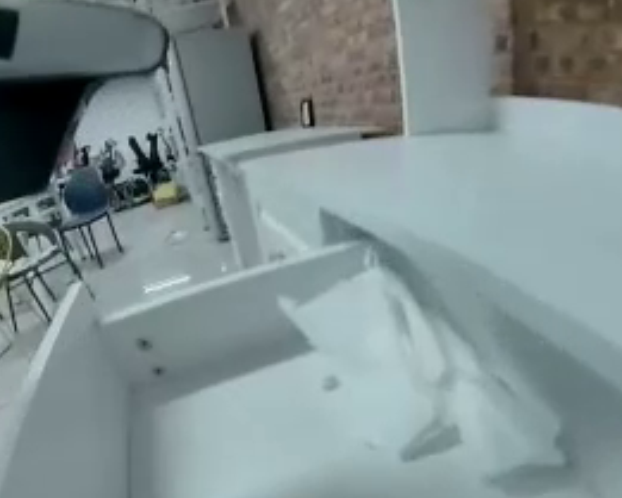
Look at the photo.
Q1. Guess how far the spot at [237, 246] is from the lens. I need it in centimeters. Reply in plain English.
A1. The spot at [237, 246] lies at roughly 214.1 centimetres from the camera.

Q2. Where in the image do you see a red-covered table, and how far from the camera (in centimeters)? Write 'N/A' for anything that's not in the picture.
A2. N/A

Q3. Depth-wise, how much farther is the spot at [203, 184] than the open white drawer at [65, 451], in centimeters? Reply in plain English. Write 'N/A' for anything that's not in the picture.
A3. Along the optical axis, the spot at [203, 184] is offset behind the open white drawer at [65, 451] by 265.2 centimetres.

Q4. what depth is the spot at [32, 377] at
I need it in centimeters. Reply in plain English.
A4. The photo places the spot at [32, 377] at a depth of 16.0 centimetres.

